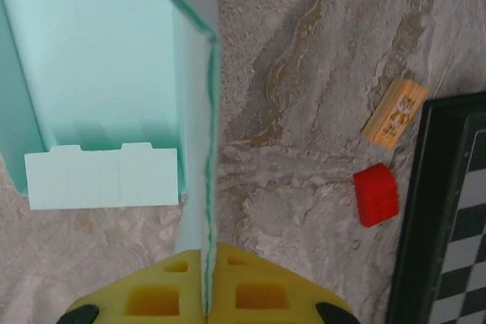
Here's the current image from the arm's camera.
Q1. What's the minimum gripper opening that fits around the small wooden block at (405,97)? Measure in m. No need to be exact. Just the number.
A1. 0.03

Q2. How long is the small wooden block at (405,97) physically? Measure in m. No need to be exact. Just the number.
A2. 0.06

